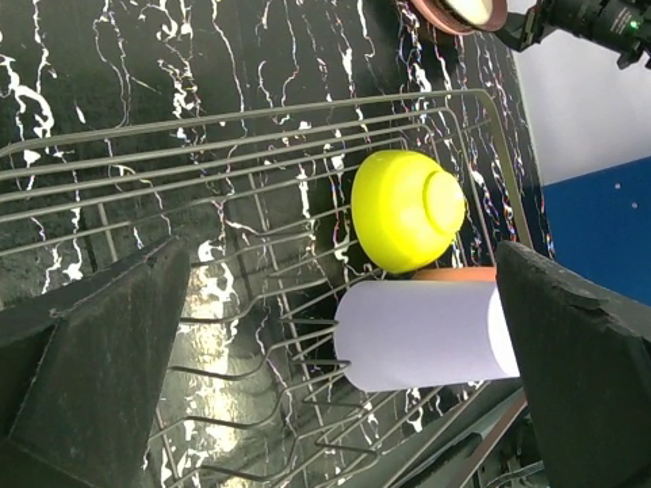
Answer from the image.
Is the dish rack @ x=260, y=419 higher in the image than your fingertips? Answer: No.
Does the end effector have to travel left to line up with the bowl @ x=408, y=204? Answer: No.
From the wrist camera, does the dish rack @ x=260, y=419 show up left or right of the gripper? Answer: Left.
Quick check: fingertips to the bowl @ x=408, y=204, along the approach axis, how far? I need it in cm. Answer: Approx. 18.0 centimeters.
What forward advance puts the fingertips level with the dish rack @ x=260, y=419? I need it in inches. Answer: Approx. 1.2 inches.
